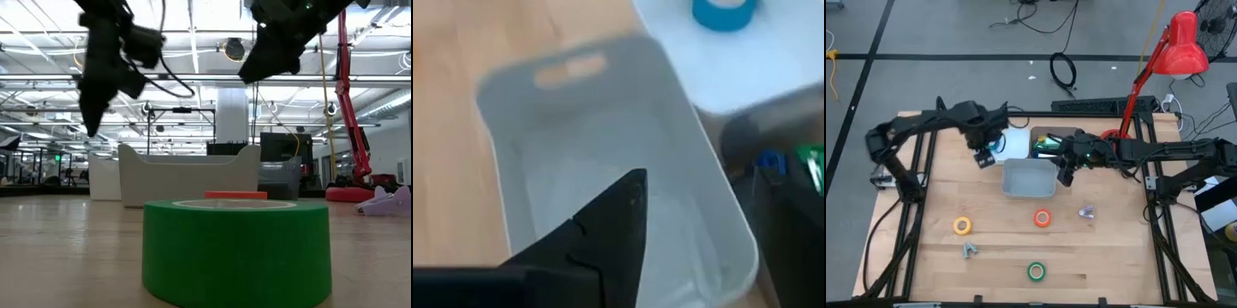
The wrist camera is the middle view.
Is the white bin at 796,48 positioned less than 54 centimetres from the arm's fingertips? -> yes
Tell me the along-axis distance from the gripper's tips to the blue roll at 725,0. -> Roughly 31.3 centimetres.
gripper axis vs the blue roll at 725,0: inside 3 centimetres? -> no
